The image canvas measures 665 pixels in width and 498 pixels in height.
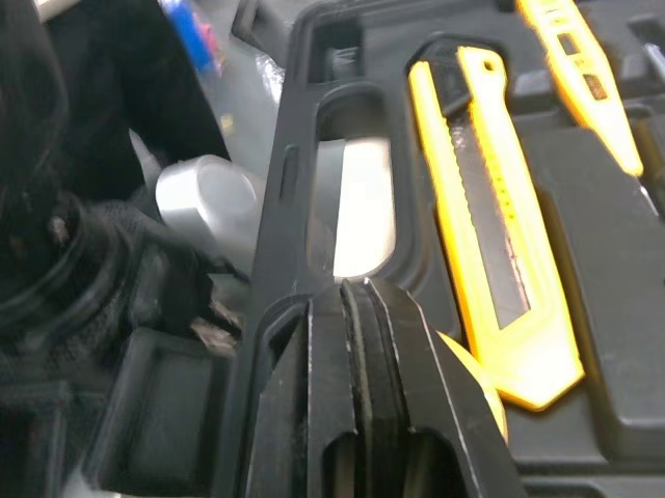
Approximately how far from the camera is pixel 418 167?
0.131 meters

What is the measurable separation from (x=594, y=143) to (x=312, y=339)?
0.105 metres

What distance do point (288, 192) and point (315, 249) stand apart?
0.071 feet

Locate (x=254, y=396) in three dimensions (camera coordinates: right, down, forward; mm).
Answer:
(-18, 34, 94)

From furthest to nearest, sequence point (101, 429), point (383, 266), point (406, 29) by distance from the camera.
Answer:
point (406, 29), point (383, 266), point (101, 429)

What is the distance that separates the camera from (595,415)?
0.279 feet

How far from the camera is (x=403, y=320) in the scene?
7.5 cm

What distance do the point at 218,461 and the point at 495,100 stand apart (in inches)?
5.30

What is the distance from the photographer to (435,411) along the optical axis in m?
0.058

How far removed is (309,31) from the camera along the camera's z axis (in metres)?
0.184

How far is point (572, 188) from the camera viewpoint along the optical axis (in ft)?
0.363

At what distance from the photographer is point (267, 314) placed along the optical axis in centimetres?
10.5

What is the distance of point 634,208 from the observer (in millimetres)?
103

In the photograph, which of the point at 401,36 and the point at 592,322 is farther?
the point at 401,36

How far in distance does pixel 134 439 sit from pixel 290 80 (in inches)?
5.22

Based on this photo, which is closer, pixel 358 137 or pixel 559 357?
pixel 559 357

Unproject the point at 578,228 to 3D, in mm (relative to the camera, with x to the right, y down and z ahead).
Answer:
(64, -6, 105)

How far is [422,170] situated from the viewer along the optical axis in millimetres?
130

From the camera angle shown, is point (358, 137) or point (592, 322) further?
point (358, 137)

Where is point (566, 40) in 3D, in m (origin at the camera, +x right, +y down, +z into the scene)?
(0.085, -0.076, 0.146)

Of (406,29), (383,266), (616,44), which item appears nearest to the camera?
(383,266)

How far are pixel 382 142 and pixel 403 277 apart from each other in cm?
6.6
